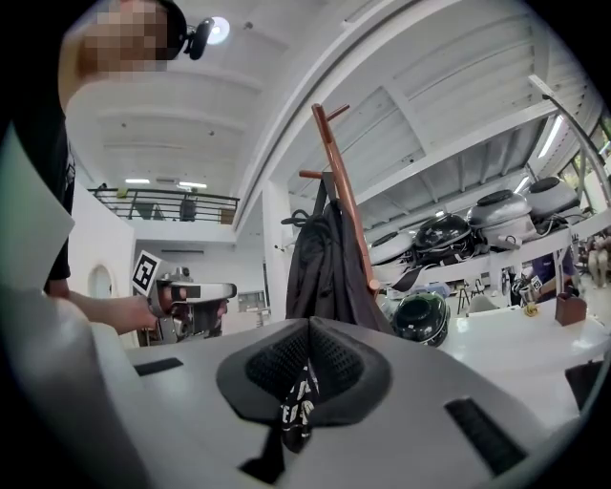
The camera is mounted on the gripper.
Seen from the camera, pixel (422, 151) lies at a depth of 5 ft.
